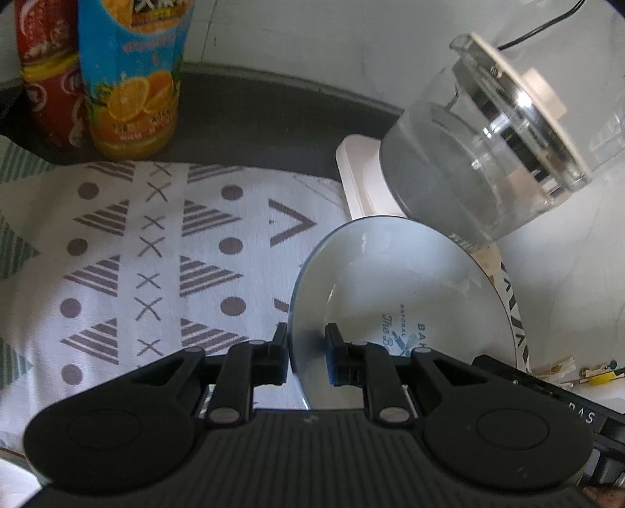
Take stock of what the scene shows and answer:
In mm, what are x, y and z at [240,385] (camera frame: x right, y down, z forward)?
(-18, 33, 72)

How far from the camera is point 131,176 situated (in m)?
0.200

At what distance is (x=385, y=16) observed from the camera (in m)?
0.198

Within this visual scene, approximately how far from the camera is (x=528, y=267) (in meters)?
0.768

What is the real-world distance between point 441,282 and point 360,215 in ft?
0.321

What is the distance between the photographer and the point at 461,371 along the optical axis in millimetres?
79

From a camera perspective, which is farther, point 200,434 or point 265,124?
point 265,124

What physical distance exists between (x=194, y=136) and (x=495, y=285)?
16.13 inches

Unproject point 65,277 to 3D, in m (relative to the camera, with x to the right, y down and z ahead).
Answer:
(-0.176, 0.011, 0.156)

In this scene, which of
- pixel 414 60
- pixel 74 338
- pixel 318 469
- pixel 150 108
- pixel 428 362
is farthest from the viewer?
pixel 414 60

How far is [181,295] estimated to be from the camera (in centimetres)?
19.1

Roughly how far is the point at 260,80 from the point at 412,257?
222 mm

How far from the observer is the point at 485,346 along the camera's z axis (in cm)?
17.8

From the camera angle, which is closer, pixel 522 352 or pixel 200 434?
pixel 200 434

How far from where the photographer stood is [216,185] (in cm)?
22.9

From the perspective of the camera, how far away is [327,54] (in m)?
0.242

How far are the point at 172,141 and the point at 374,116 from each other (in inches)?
9.00

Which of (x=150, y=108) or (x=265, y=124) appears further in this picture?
(x=265, y=124)

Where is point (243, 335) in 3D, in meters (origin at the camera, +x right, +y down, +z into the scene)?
(-0.046, 0.052, 0.199)

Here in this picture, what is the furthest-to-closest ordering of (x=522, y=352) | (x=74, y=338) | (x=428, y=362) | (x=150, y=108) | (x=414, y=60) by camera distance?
(x=522, y=352), (x=414, y=60), (x=150, y=108), (x=74, y=338), (x=428, y=362)

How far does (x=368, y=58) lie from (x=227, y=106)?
15.6 centimetres

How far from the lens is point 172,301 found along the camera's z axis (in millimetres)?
186

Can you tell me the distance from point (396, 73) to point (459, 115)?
155 millimetres
